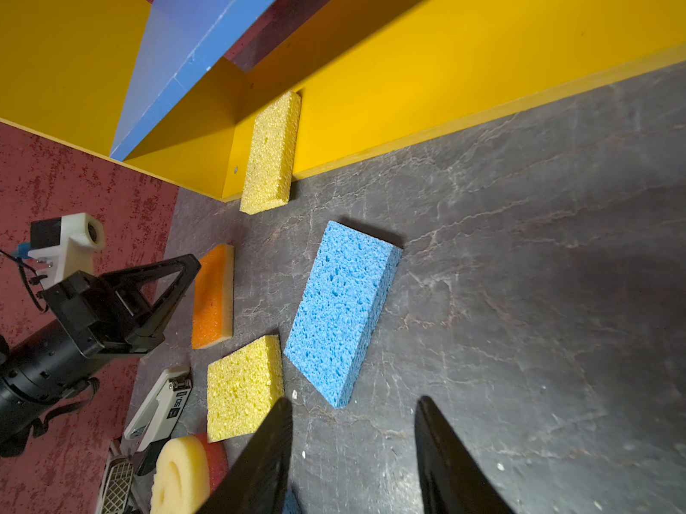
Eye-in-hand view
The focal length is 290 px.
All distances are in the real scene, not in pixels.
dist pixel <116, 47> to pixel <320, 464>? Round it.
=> roughly 0.48 m
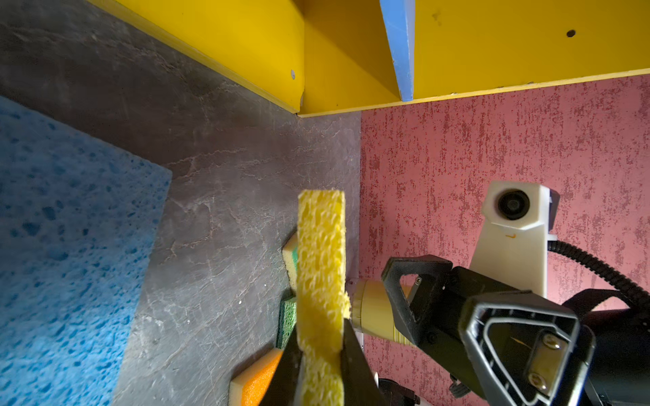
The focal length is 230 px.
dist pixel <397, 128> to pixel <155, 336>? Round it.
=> roughly 0.67 m
